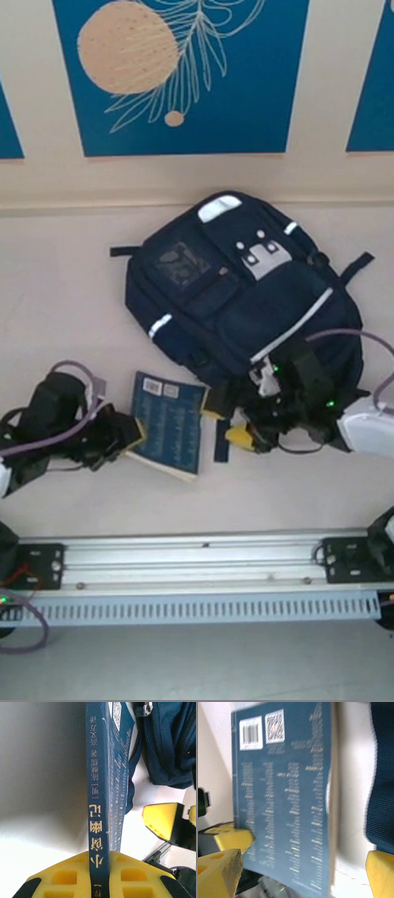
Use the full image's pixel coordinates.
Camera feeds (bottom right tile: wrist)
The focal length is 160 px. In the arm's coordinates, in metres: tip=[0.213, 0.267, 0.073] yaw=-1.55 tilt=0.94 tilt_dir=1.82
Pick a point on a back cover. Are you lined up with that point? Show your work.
Back cover: pixel (283, 804)
Spot straight below the gripper: (365, 817)
Gap right in the picture: about -0.066 m
Gap up in the picture: about -0.015 m (measured parallel to the ground, though from here the point appears above the landing spot)
Picture right, in the arm's axes = (cos(yaw), sin(yaw)) = (cos(-1.55), sin(-1.55)) = (0.021, -1.000)
Picture up, in the arm's axes = (-sin(yaw), cos(yaw)) = (1.000, 0.021)
Move = gap right * picture right + gap up * picture up = -0.066 * (0.021, -1.000) + (-0.015) * (1.000, 0.021) = (-0.016, 0.066) m
New position = tip + move = (0.213, 0.267) + (-0.016, 0.066) = (0.197, 0.333) m
Distance to move = sqrt((-0.016)^2 + 0.066^2) = 0.068 m
Lined up (within 0.02 m)? 0.068 >= 0.02, so no
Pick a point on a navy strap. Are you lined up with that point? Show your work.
Navy strap: pixel (392, 775)
Spot straight below the gripper: (365, 817)
Gap right in the picture: about 0.007 m
Gap up in the picture: about 0.036 m
Picture right, in the arm's axes = (cos(yaw), sin(yaw)) = (cos(-1.55), sin(-1.55)) = (0.021, -1.000)
Picture up, in the arm's axes = (-sin(yaw), cos(yaw)) = (1.000, 0.021)
Move = gap right * picture right + gap up * picture up = 0.007 * (0.021, -1.000) + 0.036 * (1.000, 0.021) = (0.036, -0.006) m
New position = tip + move = (0.213, 0.267) + (0.036, -0.006) = (0.249, 0.261) m
Distance to move = sqrt(0.036^2 + (-0.006)^2) = 0.036 m
Lined up (within 0.02 m)? 0.036 >= 0.02, so no
